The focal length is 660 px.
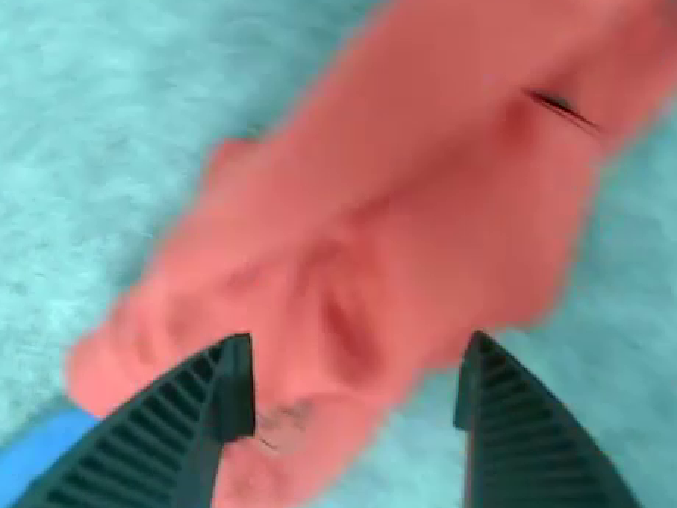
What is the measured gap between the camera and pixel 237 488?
248 millimetres

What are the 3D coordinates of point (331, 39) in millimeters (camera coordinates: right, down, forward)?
(-2, -78, 239)

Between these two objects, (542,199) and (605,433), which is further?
(605,433)

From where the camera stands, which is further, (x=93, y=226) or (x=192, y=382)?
(x=93, y=226)

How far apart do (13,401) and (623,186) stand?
24.7cm

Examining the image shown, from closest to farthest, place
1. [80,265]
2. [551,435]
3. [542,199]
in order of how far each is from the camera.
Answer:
1. [551,435]
2. [542,199]
3. [80,265]

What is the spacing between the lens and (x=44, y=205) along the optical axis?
25.8 cm

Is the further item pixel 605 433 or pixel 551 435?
pixel 605 433

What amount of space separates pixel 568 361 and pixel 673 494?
2.28 inches

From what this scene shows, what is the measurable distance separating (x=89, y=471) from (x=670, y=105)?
0.214 m

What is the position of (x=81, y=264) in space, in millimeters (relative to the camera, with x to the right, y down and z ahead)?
(-102, 4, 259)

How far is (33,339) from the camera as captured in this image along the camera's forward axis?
0.264 meters

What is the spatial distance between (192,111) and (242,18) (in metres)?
0.039

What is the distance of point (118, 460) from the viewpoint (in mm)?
94

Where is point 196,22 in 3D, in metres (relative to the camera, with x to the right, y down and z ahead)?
(-0.053, -0.086, 0.244)

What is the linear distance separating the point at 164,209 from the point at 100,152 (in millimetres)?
34

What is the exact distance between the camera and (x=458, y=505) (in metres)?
0.252

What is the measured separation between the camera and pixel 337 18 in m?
0.238

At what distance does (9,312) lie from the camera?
26.4 centimetres

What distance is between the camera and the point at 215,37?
244mm

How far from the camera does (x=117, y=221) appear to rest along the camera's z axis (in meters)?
0.256

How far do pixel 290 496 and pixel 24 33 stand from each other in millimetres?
205

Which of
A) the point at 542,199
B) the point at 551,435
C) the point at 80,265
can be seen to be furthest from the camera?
the point at 80,265
